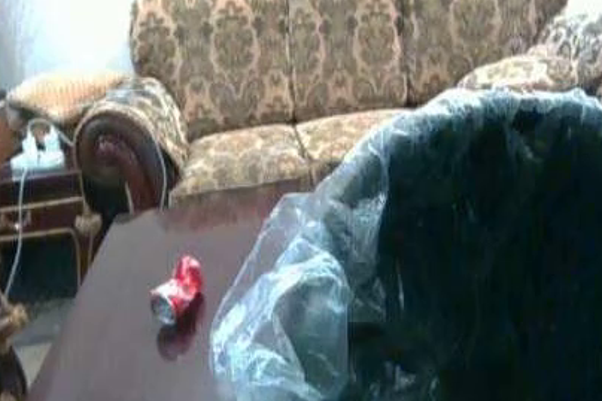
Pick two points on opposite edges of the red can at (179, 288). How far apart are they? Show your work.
Real size: about 11.8 cm
Edge pixels: (155, 316), (200, 266)
Size in the image = sqrt((200 - 155)^2 + (316 - 266)^2) = 67 px
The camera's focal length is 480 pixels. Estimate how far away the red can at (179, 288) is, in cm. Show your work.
Distance = focal length * real size / size in the image = 480 * 11.8 / 67 = 84.5 cm
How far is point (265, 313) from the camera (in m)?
0.152
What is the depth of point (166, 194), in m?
1.755
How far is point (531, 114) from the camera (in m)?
0.200
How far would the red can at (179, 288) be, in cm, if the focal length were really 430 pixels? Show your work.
Distance = focal length * real size / size in the image = 430 * 11.8 / 67 = 75.7 cm
